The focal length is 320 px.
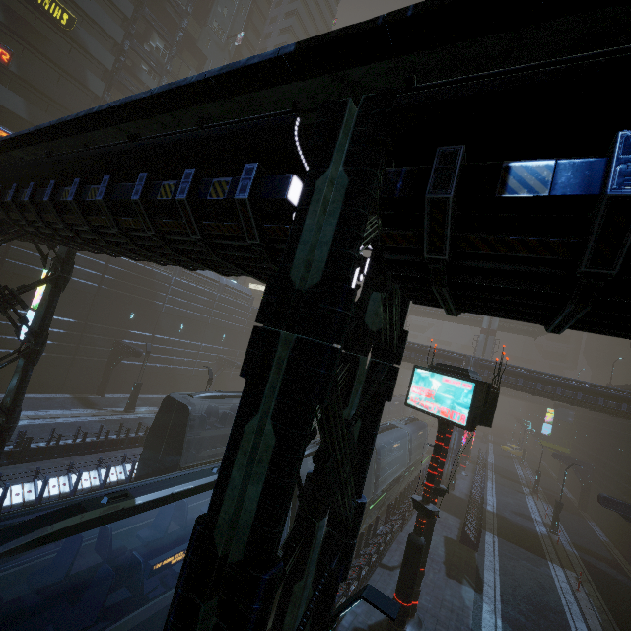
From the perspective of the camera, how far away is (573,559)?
21156 millimetres

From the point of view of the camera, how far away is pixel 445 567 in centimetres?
1611

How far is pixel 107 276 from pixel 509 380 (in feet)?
116

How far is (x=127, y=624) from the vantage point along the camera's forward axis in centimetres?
556

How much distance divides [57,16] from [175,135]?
125ft

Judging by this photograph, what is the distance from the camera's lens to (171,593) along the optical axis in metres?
6.29

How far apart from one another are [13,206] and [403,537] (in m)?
22.7

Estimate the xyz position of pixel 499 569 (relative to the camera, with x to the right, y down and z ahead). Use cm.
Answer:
(1012, 1397, 1736)

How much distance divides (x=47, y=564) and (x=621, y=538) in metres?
37.5

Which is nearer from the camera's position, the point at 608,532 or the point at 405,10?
the point at 405,10

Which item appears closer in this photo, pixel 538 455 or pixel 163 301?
pixel 163 301

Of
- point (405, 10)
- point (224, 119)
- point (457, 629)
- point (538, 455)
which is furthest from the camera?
point (538, 455)

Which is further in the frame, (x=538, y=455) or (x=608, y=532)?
(x=538, y=455)

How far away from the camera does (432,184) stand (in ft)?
9.99

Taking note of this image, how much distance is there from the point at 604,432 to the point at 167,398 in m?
41.9

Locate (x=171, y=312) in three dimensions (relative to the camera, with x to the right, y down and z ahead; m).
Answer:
(-14.55, -0.35, 31.78)

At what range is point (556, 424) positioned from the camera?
5669 centimetres

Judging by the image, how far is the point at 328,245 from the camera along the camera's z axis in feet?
11.7

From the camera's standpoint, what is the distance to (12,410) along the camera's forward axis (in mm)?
11984

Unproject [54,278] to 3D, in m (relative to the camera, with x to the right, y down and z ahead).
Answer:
(-10.22, -1.45, 12.37)

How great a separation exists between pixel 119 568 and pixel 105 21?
44.8m

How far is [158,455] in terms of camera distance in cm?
1483

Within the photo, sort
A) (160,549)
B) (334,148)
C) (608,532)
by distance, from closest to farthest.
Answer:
(334,148)
(160,549)
(608,532)
